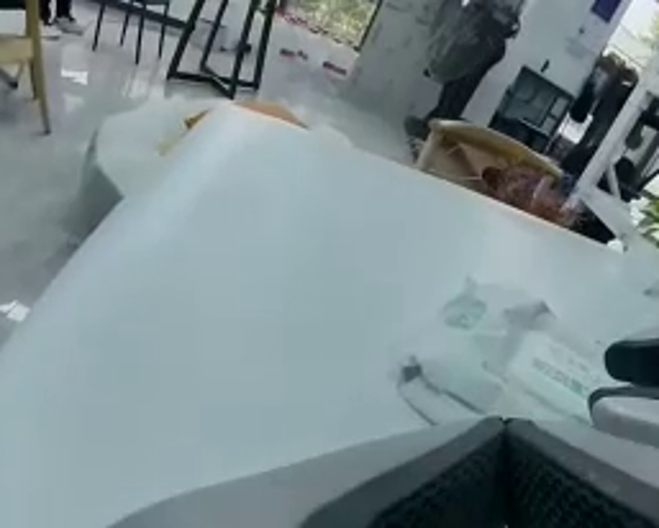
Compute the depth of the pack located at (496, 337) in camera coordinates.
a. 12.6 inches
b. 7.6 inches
b
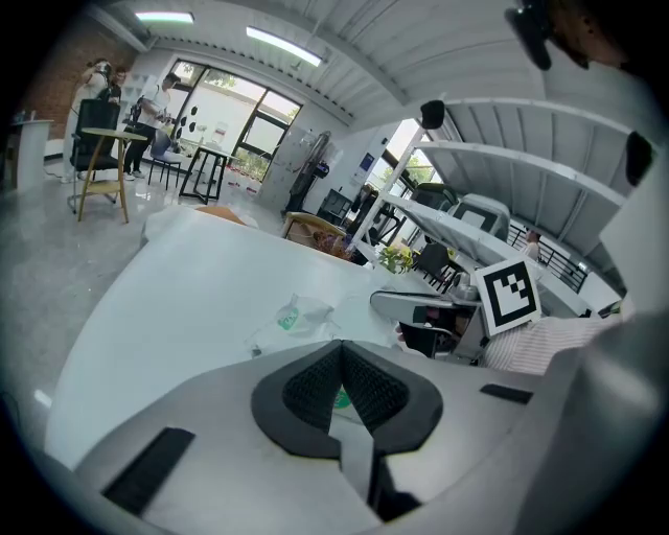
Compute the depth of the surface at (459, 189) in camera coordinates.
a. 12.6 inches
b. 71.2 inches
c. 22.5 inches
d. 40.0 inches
d
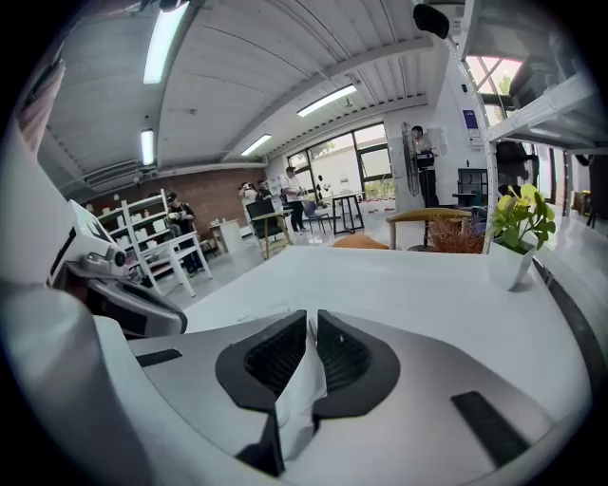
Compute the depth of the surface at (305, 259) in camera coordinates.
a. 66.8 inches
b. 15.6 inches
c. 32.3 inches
b
